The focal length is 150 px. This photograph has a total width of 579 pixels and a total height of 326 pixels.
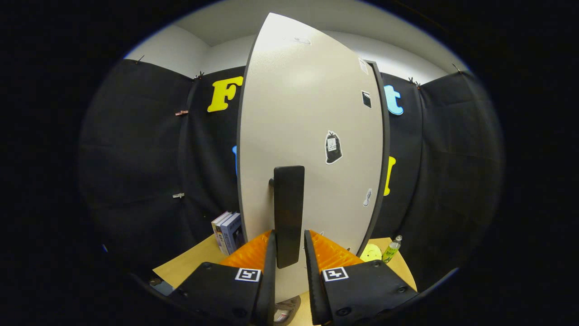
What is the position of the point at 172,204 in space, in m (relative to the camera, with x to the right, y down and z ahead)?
(-0.892, 0.301, 0.800)

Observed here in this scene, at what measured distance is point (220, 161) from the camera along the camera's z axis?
2.985 ft

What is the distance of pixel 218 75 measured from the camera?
859mm

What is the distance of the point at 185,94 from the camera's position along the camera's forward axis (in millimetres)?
846

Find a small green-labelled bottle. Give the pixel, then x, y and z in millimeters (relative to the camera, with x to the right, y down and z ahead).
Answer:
(391, 249), at (471, 439, 481)

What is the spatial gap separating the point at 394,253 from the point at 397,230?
65.6cm

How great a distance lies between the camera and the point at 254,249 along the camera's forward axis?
101 millimetres

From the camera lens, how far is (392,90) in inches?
30.91

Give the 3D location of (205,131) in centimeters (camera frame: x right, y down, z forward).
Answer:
(-62.0, -30.2, 90.0)

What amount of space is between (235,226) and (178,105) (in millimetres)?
1125

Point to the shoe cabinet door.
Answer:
(312, 127)

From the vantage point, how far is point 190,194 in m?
0.923

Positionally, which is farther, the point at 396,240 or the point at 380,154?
the point at 396,240

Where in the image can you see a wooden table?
[190,267]

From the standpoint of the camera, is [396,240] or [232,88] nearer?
[396,240]

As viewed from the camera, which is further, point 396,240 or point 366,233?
point 396,240

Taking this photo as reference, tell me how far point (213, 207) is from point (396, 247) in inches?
46.32

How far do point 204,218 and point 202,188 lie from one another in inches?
11.33

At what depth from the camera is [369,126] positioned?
292 millimetres

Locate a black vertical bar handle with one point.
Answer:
[288, 203]

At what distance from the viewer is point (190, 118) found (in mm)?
876
